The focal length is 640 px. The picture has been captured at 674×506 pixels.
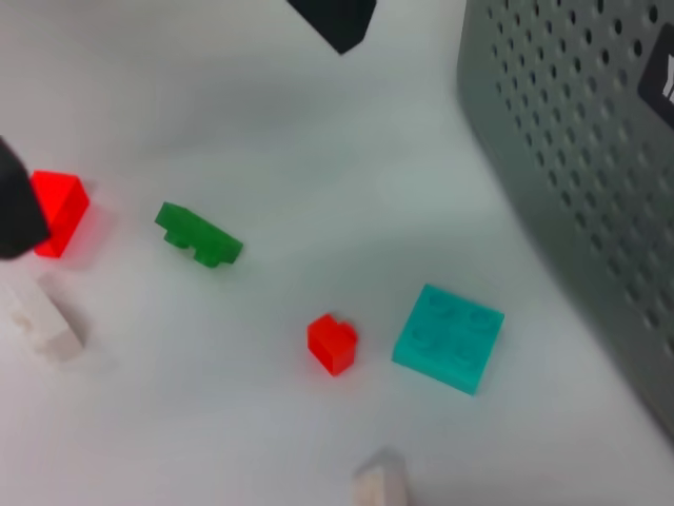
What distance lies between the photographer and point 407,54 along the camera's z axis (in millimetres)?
338

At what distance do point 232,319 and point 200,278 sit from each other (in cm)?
2.4

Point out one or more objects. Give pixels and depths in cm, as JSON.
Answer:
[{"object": "turquoise square block", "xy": [448, 337], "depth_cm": 22.7}]

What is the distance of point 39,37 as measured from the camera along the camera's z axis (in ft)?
1.122

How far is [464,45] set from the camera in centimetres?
28.2

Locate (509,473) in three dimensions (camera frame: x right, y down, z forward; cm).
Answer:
(5.4, 7.0, 20.8)

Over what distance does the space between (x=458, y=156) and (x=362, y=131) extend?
4.7 cm

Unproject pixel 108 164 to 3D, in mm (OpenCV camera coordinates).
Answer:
(-105, -41, 287)

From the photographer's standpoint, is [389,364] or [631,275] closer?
[631,275]

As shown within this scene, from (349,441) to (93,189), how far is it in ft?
0.516

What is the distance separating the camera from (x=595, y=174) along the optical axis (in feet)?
0.682

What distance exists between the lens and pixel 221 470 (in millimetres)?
207

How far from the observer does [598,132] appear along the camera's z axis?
7.91 inches

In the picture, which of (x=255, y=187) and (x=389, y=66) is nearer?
(x=255, y=187)

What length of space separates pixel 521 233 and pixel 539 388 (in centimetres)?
7.0

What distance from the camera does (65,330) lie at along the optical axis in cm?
22.1

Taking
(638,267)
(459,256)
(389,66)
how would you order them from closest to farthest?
1. (638,267)
2. (459,256)
3. (389,66)

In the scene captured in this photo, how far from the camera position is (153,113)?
30.8 centimetres
